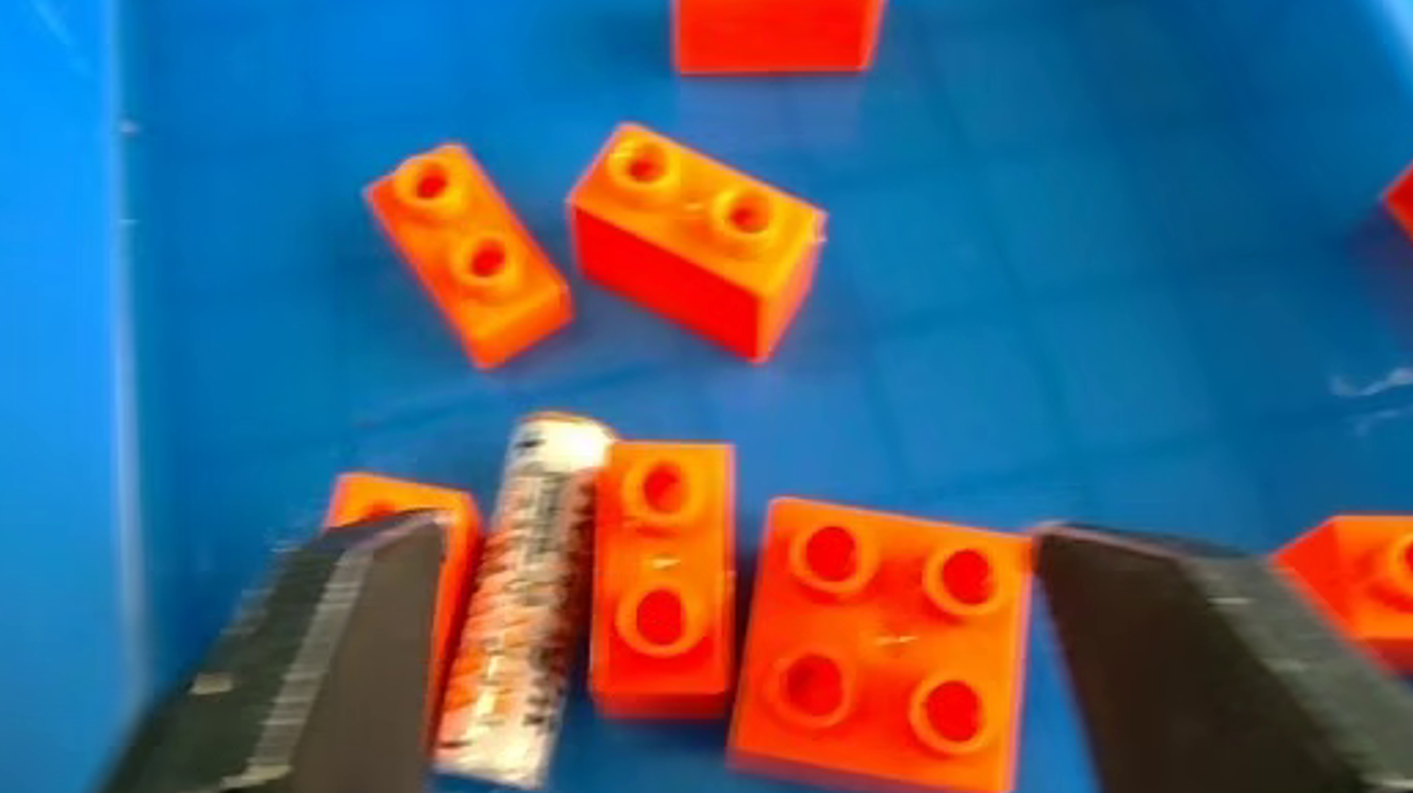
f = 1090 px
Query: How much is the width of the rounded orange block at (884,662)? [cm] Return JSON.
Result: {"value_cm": 3.0}
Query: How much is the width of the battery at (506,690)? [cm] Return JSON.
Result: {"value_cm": 1.3}
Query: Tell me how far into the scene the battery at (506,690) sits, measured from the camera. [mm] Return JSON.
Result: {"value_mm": 128}
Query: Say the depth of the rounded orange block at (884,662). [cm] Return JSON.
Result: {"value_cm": 12.1}
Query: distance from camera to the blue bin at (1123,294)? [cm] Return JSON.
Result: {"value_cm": 15.8}
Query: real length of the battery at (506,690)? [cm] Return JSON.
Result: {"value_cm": 4.7}
